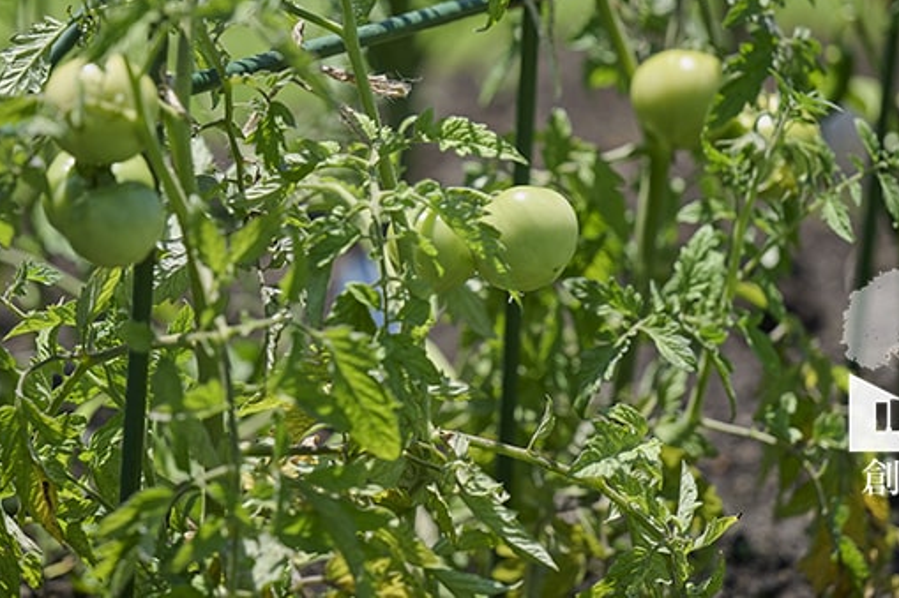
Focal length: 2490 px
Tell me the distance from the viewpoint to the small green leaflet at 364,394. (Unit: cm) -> The camera sees the small green leaflet at 364,394 at a depth of 131 centimetres.
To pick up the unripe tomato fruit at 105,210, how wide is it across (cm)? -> In reality, the unripe tomato fruit at 105,210 is 7 centimetres wide.
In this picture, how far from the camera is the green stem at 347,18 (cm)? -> The depth of the green stem at 347,18 is 145 centimetres.
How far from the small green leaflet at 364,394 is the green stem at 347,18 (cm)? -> As the crow flies, the green stem at 347,18 to the small green leaflet at 364,394 is 25 centimetres.
